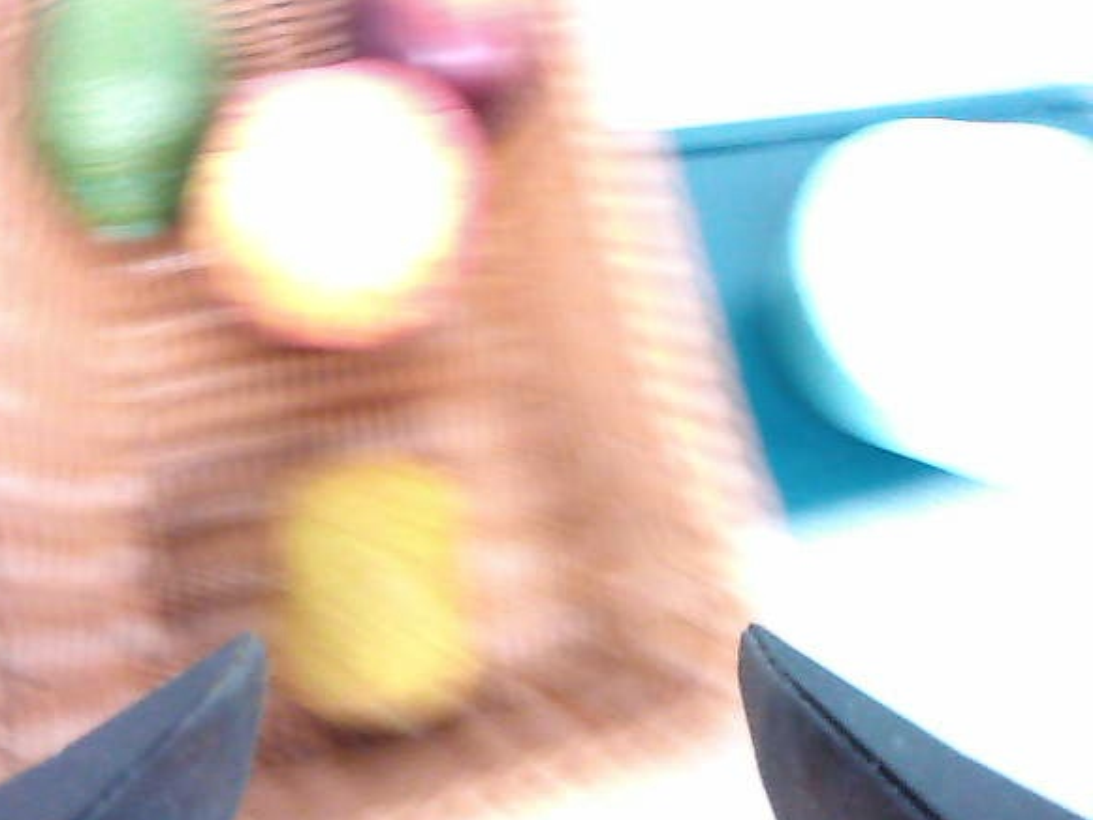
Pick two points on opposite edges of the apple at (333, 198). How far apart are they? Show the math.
True span ≈ 8.6 cm
Edge pixels: (293, 343), (372, 60)
Span in the image = sqrt((372 - 293)^2 + (343 - 60)^2) = 294 px
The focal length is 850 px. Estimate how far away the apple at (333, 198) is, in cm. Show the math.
Depth = focal length * true span / span in the image = 850 * 8.6 / 294 = 24.9 cm
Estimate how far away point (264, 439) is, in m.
0.274
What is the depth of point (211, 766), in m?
0.104
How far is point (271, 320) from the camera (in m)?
0.242
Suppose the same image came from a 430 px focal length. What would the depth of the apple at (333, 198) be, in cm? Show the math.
Depth = focal length * true span / span in the image = 430 * 8.6 / 294 = 12.6 cm
